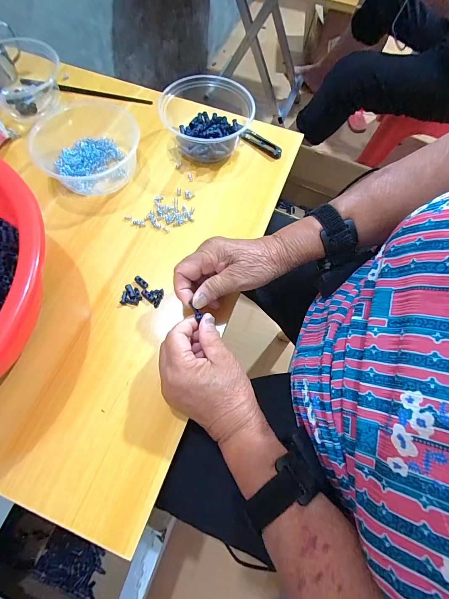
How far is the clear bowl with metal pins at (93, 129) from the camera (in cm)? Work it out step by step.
Endpoints: (28, 141), (140, 141)
True span ~ 16.9 cm
Span in pixels = 140 - 28 = 112 px
Focal length ~ 290 px
Distance from the camera = focal length * true span / span in pixels = 290 * 16.9 / 112 = 43.8 cm
